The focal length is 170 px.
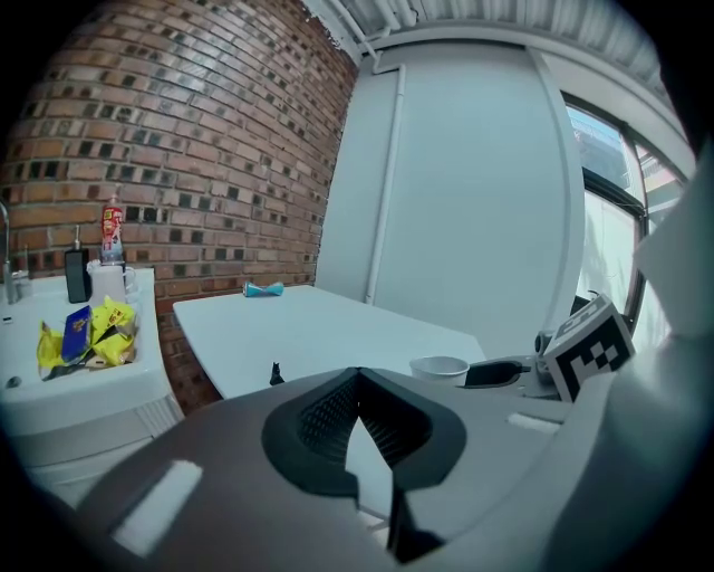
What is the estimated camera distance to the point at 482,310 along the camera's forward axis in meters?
0.672

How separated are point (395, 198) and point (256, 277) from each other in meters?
0.803

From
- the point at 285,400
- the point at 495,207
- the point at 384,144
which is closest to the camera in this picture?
the point at 285,400

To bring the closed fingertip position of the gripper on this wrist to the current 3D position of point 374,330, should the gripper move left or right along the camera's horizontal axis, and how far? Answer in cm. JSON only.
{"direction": "right", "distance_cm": 4.5}

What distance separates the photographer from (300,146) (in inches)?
28.06

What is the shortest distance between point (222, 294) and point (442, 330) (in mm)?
887

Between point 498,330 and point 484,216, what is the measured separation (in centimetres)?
53.6

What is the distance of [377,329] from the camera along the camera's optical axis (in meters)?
0.491

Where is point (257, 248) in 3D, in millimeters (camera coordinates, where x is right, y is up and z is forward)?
(-453, 164, 696)

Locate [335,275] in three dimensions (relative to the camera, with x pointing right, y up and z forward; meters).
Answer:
(-0.129, 0.055, 1.023)

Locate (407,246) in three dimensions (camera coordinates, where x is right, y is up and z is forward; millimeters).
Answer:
(258, 190, 811)

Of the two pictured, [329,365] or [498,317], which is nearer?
[329,365]

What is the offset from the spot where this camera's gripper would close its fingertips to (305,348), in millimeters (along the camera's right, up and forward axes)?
(-114, -79, 220)

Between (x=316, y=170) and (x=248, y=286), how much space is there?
0.764 metres

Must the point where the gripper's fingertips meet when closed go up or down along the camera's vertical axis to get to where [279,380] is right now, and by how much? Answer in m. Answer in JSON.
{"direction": "down", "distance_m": 0.091}

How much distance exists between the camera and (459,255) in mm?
705

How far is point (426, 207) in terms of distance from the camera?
74.9 cm

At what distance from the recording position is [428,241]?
30.00 inches

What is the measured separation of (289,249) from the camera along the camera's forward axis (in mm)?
861

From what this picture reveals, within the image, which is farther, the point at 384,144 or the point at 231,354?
the point at 384,144

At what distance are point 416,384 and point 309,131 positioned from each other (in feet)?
3.732

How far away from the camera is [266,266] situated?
76.3 cm

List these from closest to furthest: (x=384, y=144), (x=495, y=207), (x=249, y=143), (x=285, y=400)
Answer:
(x=285, y=400)
(x=249, y=143)
(x=495, y=207)
(x=384, y=144)

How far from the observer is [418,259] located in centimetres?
79.2

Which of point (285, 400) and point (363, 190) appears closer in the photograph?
point (285, 400)

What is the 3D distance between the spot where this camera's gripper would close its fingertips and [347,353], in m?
0.250

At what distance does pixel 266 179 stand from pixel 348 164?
21.34 inches
